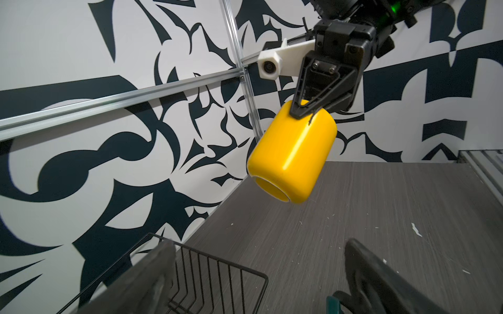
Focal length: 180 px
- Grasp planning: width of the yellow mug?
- ~76 mm
